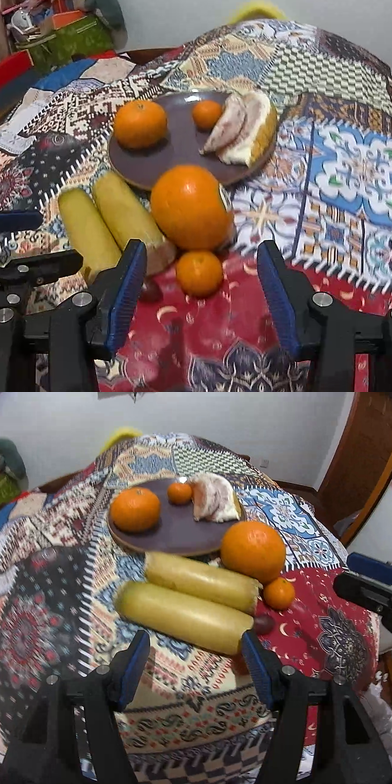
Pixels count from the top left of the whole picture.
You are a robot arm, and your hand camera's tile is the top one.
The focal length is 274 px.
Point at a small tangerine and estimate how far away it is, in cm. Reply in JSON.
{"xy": [208, 114], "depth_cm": 32.2}
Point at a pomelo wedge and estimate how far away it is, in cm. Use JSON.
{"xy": [243, 136], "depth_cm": 28.3}
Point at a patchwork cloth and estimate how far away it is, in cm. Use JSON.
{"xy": [353, 171], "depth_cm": 26.2}
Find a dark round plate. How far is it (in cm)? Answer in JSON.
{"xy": [177, 149], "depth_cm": 31.6}
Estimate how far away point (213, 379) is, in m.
0.137
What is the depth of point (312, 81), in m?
0.472
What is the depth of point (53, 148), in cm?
33.2
